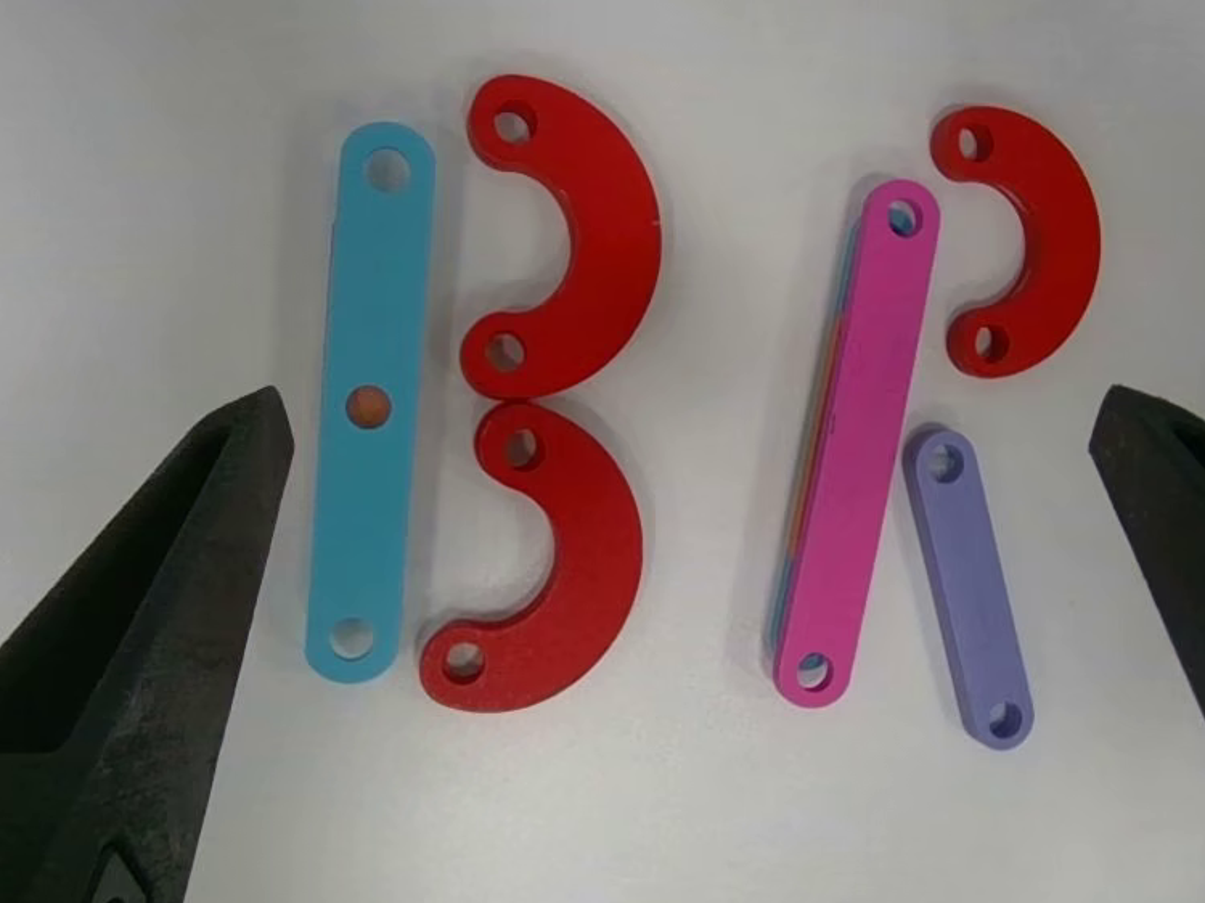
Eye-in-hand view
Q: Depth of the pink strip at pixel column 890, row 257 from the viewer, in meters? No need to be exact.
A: approx. 0.25 m
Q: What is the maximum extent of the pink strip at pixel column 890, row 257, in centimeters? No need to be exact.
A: approx. 13 cm
